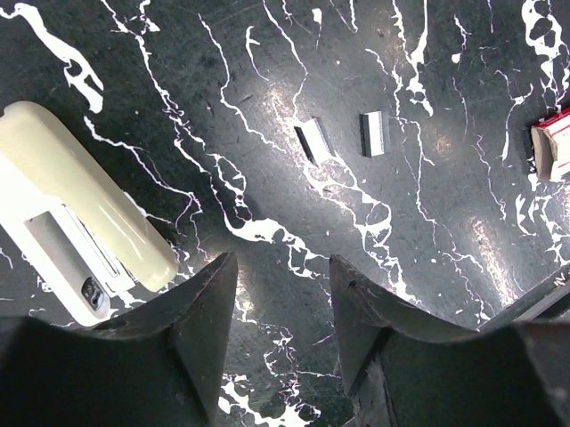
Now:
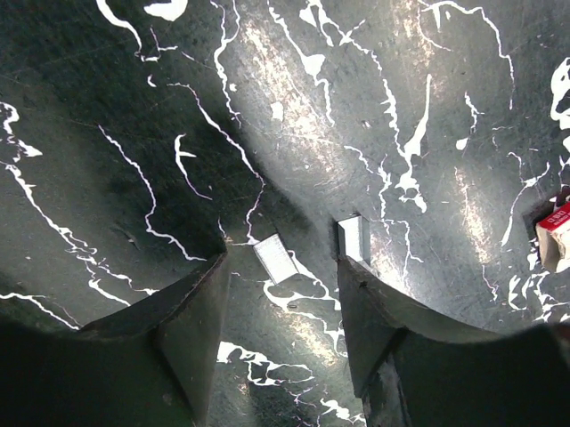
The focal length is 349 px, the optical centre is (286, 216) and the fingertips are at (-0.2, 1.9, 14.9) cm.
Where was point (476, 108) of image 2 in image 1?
[464, 29]
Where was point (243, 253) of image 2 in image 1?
[290, 131]
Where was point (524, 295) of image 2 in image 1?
[531, 219]
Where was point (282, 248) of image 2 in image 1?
[320, 131]
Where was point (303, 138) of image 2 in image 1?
[335, 38]
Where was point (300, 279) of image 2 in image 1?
[334, 165]
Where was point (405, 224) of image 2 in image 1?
[417, 125]
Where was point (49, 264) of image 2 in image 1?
[149, 120]
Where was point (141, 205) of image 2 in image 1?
[219, 79]
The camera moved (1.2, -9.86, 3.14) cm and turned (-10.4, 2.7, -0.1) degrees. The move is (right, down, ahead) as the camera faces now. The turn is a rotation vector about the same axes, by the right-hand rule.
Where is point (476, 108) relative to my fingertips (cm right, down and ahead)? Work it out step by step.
Match in image 1: (464, 29)
Lens distortion: small
Corrected for the turn = (464, 29) rotated by (10.4, -2.7, 0.1) degrees = (465, -56)
Disparity in y = -56 - 108 = -164 px
Pixels from centre = -56 - 216 = -272 px
Depth = (focal length * move down - pixels from centre * move ahead) / disparity = (349 * (-9.86) - (-272) * 3.14) / (-164) = (-3441.14 - (-854.08)) / (-164) = -2587.06 / (-164) = 15.8 cm
Right of the camera = (x - centre x) * depth / focal length = (476 - 286) * 15.8 / 349 = 8.6 cm
Down from the camera = (y - centre y) * depth / focal length = (108 - 216) * 15.8 / 349 = -4.9 cm
Offset = (right, down, depth) - fingertips = (8.6, -4.9, 15.8) - (-0.2, 1.9, 14.9) = (8.8, -6.8, 0.9) cm
Is that point where the fingertips would close? no
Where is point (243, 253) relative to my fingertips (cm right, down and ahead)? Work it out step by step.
Match in image 1: (290, 131)
Lens distortion: small
Corrected for the turn = (290, 131) rotated by (10.4, -2.7, 0.1) degrees = (273, 60)
Disparity in y = 60 - 253 = -193 px
Pixels from centre = 60 - 216 = -156 px
Depth = (focal length * move down - pixels from centre * move ahead) / disparity = (349 * (-9.86) - (-156) * 3.14) / (-193) = (-3441.14 - (-489.84)) / (-193) = -2951.3 / (-193) = 15.3 cm
Right of the camera = (x - centre x) * depth / focal length = (243 - 286) * 15.3 / 349 = -1.9 cm
Down from the camera = (y - centre y) * depth / focal length = (253 - 216) * 15.3 / 349 = 1.6 cm
Offset = (right, down, depth) - fingertips = (-1.9, 1.6, 15.3) - (-0.2, 1.9, 14.9) = (-1.7, -0.3, 0.4) cm
Is that point where the fingertips would close? yes
